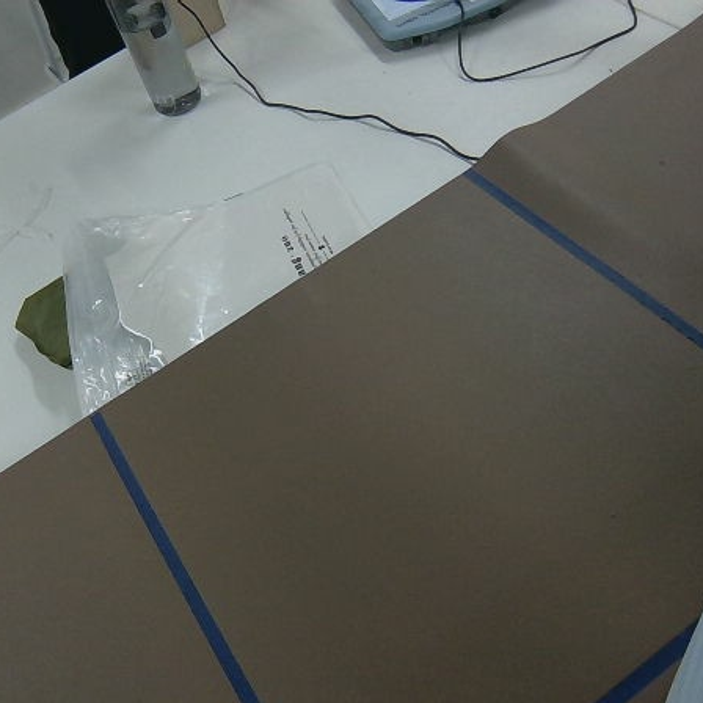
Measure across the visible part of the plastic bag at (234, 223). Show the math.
Physical span: about 36.0 cm
Opposite edges: (68, 329), (326, 165)
Apparent span = sqrt((326 - 68)^2 + (329 - 165)^2) = 306 px
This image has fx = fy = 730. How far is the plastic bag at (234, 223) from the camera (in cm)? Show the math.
Depth = focal length * physical span / apparent span = 730 * 36.0 / 306 = 85.9 cm
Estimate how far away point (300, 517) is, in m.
0.523
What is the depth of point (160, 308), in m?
0.771
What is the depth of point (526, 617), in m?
0.452
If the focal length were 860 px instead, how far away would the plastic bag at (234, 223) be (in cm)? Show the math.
Depth = focal length * physical span / apparent span = 860 * 36.0 / 306 = 101.2 cm
